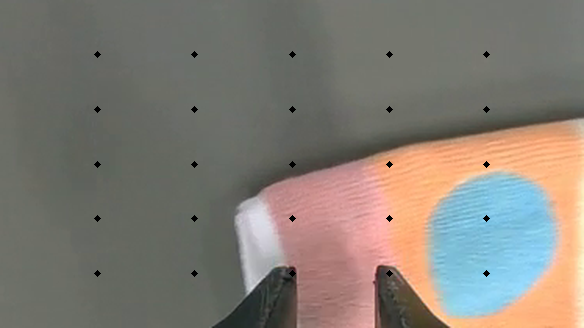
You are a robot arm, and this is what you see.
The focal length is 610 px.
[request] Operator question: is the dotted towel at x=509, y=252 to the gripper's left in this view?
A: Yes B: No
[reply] B
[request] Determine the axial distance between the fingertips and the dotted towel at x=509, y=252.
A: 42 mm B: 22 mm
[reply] B
